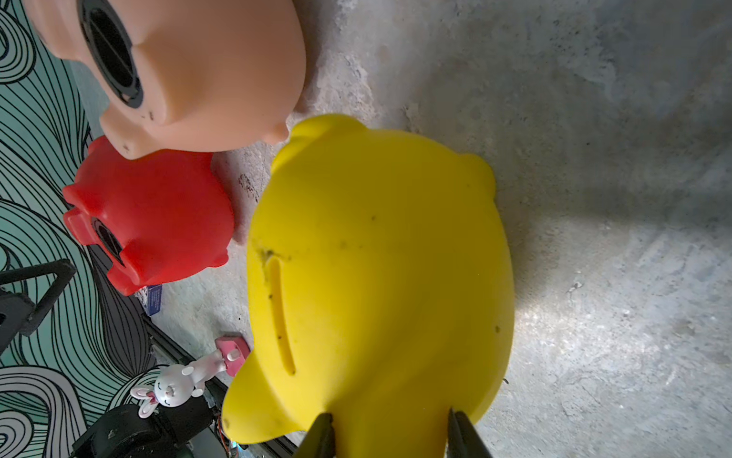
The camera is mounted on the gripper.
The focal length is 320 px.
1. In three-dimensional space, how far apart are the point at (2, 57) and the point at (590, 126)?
About 79.1 cm.
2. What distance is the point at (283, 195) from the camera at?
About 10.0 cm.
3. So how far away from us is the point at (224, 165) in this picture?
About 29.4 cm.
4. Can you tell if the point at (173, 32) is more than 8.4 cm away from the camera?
Yep.
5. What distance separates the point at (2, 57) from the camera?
About 53.8 cm.
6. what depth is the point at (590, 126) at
About 11.8 cm.
